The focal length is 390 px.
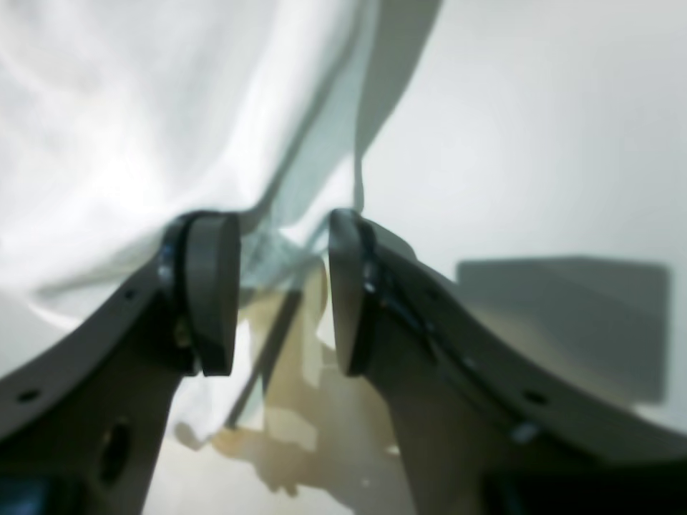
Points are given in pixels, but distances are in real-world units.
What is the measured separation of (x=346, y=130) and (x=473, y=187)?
0.036m

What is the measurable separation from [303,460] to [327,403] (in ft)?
0.070

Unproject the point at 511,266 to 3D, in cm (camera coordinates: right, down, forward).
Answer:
(4.0, 0.2, 9.9)

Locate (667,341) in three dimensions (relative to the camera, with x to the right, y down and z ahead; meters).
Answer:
(0.069, 0.018, 0.091)

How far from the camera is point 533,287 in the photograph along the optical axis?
0.099 meters

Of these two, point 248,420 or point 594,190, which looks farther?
point 248,420

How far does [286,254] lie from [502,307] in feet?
0.189

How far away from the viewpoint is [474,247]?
0.101 metres

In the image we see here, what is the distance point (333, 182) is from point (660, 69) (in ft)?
0.243

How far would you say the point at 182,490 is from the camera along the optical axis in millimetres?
140

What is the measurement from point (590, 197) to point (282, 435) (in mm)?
108

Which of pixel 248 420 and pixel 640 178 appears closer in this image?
pixel 640 178

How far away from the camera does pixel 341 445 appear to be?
0.389 feet

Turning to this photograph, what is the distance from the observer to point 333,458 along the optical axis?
120mm

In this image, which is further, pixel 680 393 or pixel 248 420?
pixel 248 420

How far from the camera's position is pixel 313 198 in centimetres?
10.8

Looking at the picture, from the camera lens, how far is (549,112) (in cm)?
9.4

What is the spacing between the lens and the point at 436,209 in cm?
10.3

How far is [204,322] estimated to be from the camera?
0.084m

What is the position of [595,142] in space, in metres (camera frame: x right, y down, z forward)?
(0.055, -0.025, 0.092)

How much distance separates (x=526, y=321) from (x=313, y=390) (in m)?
0.063
